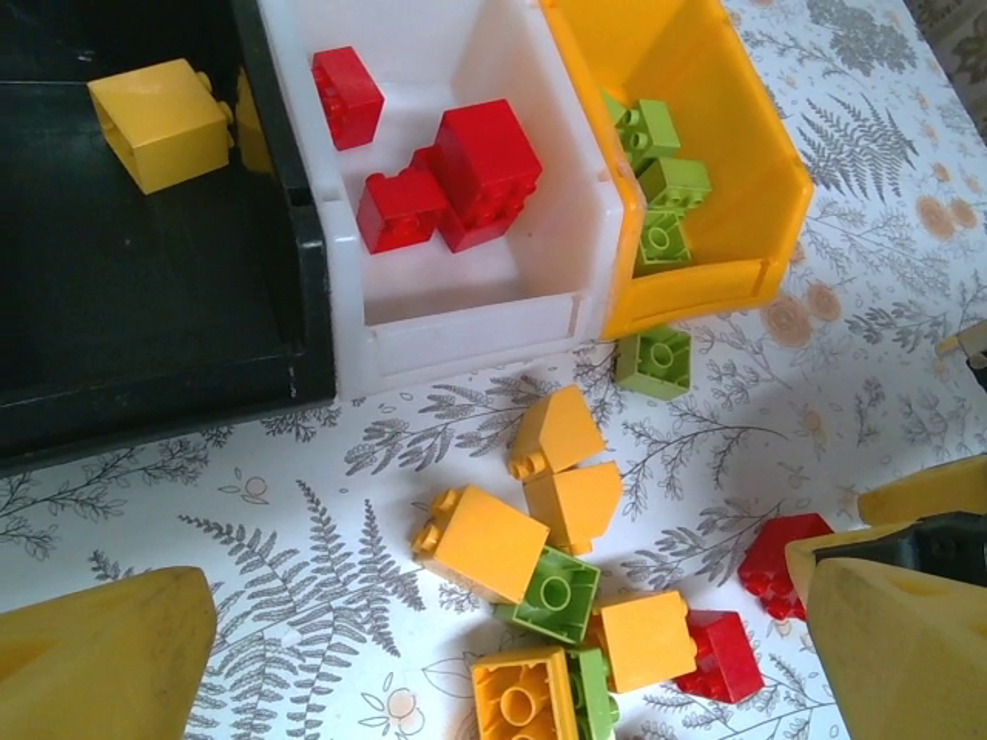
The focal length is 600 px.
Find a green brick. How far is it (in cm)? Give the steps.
Position in the image: (557, 605)
Endpoints: (537, 631), (564, 554)
Size in pixels = √((564 - 537)² + (631 - 554)²) = 82 px
Actual size ≈ 3.2 cm
Depth = focal length · actual size / size in pixels = 600 · 3.2 / 82 = 23.4 cm
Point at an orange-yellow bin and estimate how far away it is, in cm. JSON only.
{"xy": [676, 53], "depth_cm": 34.2}
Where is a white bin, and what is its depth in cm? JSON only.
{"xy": [471, 322], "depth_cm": 24.2}
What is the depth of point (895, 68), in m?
0.530
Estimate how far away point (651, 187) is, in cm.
33.3
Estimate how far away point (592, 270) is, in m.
0.256
